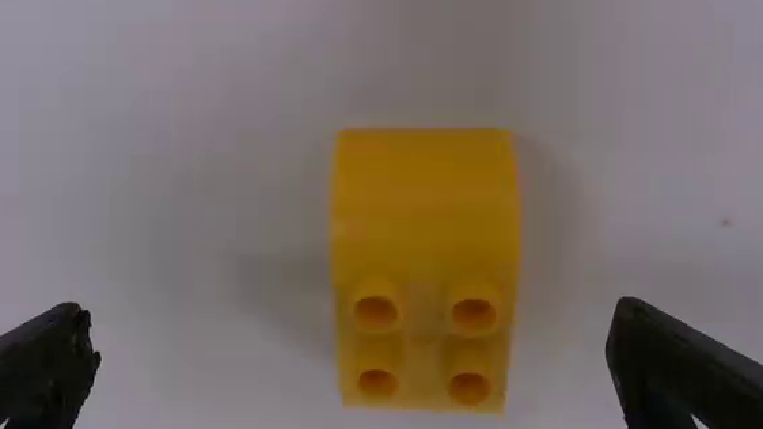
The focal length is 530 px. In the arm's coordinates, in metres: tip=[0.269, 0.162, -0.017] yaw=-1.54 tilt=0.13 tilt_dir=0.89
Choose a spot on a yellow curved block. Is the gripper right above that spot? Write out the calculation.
Yellow curved block: at (425, 268)
Going straight down, the gripper lands at: (350, 331)
Offset right in the image ≈ 0.013 m
Offset up in the image ≈ 0.017 m
Image right, in the arm's axes = (cos(yaw), sin(yaw)) = (cos(-1.54), sin(-1.54)) = (0.031, -1.000)
Image up, in the arm's axes = (-sin(yaw), cos(yaw)) = (1.000, 0.031)
Move = offset right · image right + offset up · image up = 0.013 · (0.031, -1.000) + 0.017 · (1.000, 0.031) = (0.017, -0.012) m
New position = tip + move = (0.269, 0.162) + (0.017, -0.012) = (0.286, 0.150) m
Distance to move = √(0.017² + (-0.012)²) = 0.021 m
Lined up (within 0.02 m)? 0.021 ≥ 0.02, so no
